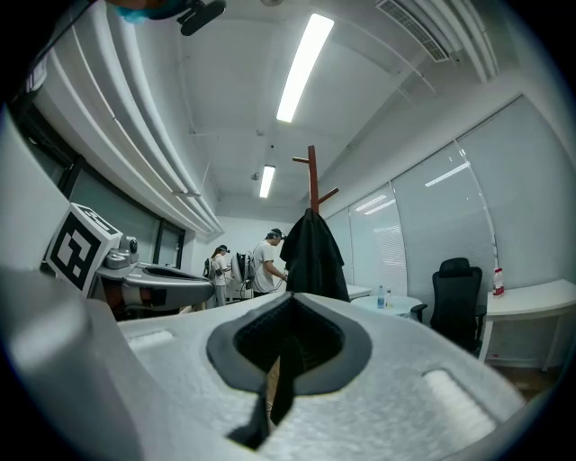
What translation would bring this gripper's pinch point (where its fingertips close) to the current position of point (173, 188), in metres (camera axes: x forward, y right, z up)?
(1.380, -1.574, 0.587)

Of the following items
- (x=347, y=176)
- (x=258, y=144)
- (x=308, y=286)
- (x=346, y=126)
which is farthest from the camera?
(x=347, y=176)

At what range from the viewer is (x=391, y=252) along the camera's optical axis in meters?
1.791

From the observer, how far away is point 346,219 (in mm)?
2844

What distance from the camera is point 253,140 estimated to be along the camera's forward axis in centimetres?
230.1

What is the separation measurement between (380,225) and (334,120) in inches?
78.34

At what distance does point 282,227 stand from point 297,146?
258.1 cm

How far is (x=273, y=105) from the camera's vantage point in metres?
1.658

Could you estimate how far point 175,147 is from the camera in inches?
57.94

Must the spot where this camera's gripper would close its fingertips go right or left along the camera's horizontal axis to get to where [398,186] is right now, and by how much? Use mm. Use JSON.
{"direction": "right", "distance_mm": 1658}

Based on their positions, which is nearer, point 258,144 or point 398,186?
point 398,186

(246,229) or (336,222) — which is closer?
(336,222)

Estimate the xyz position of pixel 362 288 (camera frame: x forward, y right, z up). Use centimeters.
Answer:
(211.9, 127.8, -106.9)

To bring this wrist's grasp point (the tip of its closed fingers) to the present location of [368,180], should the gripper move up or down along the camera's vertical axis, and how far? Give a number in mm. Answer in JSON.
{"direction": "up", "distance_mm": 942}

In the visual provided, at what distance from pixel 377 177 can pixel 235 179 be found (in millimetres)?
3374

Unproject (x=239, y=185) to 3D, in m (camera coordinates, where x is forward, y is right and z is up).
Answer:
(3.742, -1.446, 1.247)

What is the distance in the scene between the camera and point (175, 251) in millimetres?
2613

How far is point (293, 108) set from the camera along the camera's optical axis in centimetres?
130.3

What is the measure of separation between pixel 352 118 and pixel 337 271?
271.2cm

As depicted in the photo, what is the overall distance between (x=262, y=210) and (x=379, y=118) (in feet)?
12.847

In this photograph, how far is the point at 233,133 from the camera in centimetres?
210.6

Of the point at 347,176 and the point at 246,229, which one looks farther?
the point at 246,229

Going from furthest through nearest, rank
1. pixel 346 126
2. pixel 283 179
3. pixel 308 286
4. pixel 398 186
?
pixel 283 179 > pixel 346 126 > pixel 398 186 > pixel 308 286

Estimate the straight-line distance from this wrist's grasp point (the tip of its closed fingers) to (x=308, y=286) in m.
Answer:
0.264

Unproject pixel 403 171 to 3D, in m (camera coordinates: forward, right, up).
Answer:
(1.588, 1.690, 0.835)

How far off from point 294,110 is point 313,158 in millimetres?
1297

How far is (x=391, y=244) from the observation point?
180.5 cm
